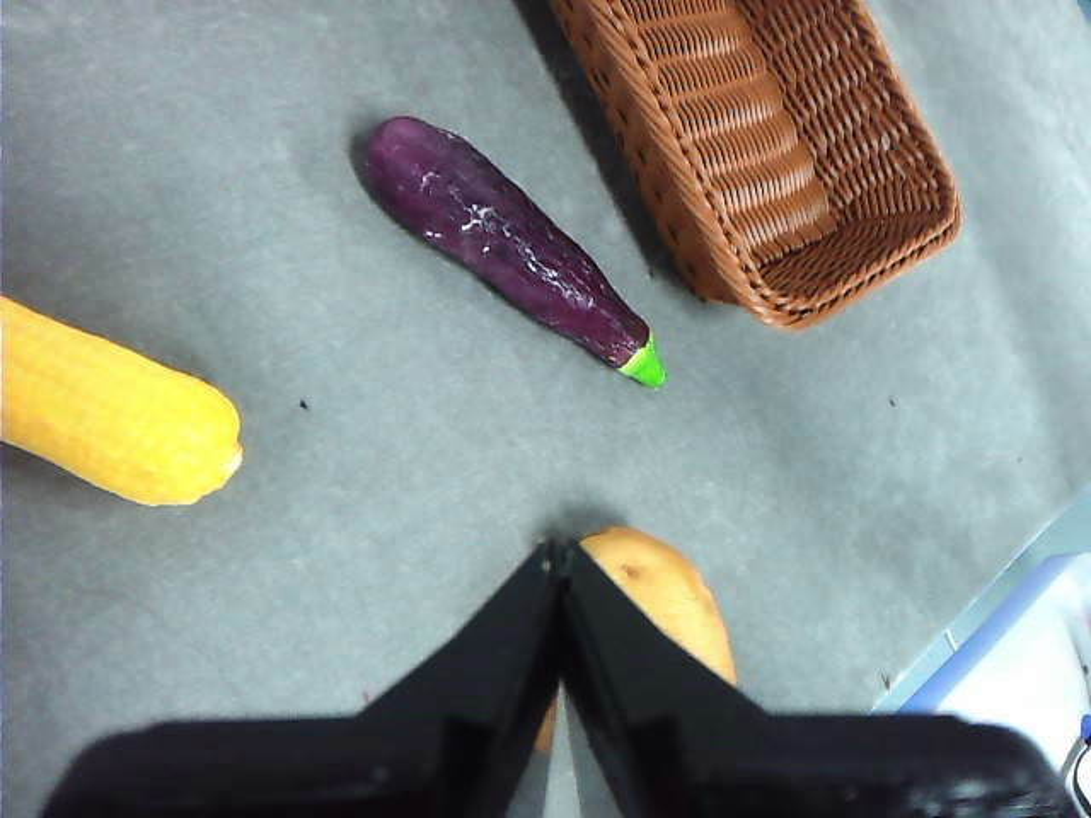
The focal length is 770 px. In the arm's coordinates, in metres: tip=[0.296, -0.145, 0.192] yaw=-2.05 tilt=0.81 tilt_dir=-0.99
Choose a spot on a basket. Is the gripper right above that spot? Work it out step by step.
Basket: at (778, 145)
Spot straight below the gripper: (335, 625)
Offset right in the picture: about 0.232 m
Offset up in the picture: about 0.282 m
Picture right, in the arm's axes = (cos(yaw), sin(yaw)) = (cos(-2.05), sin(-2.05)) = (-0.461, -0.887)
Picture up, in the arm's axes = (-sin(yaw), cos(yaw)) = (0.887, -0.461)
Move = offset right * picture right + offset up * picture up = 0.232 * (-0.461, -0.887) + 0.282 * (0.887, -0.461) = (0.143, -0.336) m
Target = tip + move = (0.296, -0.145) + (0.143, -0.336) = (0.439, -0.481) m
Distance to move = sqrt(0.143^2 + (-0.336)^2) = 0.365 m
Lined up (within 0.02 m)? 0.365 >= 0.02, so no
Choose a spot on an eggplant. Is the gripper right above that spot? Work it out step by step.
Eggplant: at (430, 178)
Spot straight below the gripper: (335, 625)
Offset right in the picture: about 0.014 m
Offset up in the picture: about 0.172 m
Picture right, in the arm's axes = (cos(yaw), sin(yaw)) = (cos(-2.05), sin(-2.05)) = (-0.461, -0.887)
Picture up, in the arm's axes = (-sin(yaw), cos(yaw)) = (0.887, -0.461)
Move = offset right * picture right + offset up * picture up = 0.014 * (-0.461, -0.887) + 0.172 * (0.887, -0.461) = (0.146, -0.092) m
Target = tip + move = (0.296, -0.145) + (0.146, -0.092) = (0.442, -0.237) m
Distance to move = sqrt(0.146^2 + (-0.092)^2) = 0.173 m
Lined up (within 0.02 m)? 0.173 >= 0.02, so no
